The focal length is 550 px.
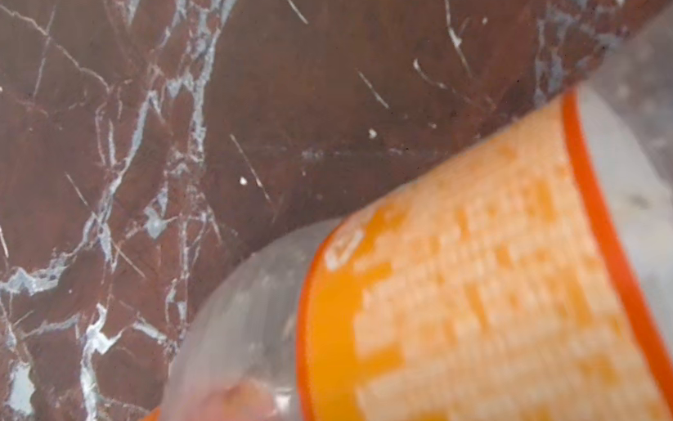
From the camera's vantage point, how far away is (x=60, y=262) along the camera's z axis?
19.6cm

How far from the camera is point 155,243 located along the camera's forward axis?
16.9 centimetres

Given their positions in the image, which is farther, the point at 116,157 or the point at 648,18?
the point at 116,157

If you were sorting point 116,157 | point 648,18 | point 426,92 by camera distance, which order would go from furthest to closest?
point 116,157
point 426,92
point 648,18

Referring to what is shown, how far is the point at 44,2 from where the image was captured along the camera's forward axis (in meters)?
0.183

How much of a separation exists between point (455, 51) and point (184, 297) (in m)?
0.101

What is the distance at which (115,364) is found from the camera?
18.7cm

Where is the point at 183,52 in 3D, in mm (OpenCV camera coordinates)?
(-40, -40, 153)

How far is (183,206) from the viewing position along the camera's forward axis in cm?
16.1

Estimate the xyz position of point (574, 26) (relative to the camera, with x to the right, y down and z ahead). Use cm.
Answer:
(4.5, -3.2, 9.7)

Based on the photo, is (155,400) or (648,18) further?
(155,400)

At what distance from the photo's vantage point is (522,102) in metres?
0.105

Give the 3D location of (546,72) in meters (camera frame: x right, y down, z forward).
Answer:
(0.041, -0.025, 0.101)

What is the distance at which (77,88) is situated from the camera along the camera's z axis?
0.180 m

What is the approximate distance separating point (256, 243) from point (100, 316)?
7.0 cm

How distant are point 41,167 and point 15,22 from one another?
4.5cm

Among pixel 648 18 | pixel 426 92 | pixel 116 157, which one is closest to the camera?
pixel 648 18

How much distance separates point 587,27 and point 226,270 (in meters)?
0.106

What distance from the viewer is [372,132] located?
4.90 inches

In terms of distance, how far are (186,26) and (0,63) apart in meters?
0.087

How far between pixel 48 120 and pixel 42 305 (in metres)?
0.059

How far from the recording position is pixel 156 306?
6.79 inches
